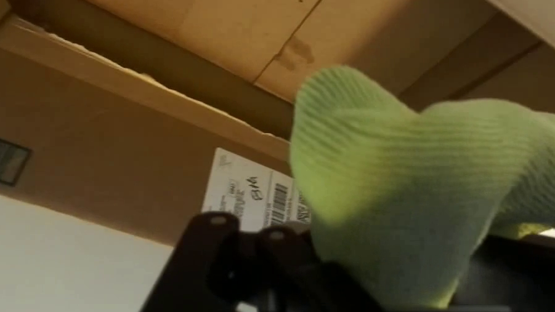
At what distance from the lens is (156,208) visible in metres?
0.428

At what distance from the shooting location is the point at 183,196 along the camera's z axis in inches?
17.61

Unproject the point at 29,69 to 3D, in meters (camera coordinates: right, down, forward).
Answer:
(-0.223, -0.079, 0.419)

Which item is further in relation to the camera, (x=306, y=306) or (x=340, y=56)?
(x=340, y=56)

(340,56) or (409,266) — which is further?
(340,56)

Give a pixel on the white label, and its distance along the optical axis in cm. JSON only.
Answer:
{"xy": [252, 191], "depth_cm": 49.7}

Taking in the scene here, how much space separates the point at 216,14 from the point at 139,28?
9.6cm

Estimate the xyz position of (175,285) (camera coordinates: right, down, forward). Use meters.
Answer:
(-0.022, 0.029, 0.102)

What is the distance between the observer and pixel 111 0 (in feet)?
1.697

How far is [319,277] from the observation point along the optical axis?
0.103 m

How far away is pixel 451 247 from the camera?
9.7cm

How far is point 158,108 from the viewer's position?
1.566ft

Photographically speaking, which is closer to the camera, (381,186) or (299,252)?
(381,186)

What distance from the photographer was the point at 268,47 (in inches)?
22.12

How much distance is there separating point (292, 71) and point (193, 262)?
50.2cm

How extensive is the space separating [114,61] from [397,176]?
0.479m

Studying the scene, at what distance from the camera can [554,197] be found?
0.355 feet

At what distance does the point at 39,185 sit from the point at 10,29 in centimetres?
15.5
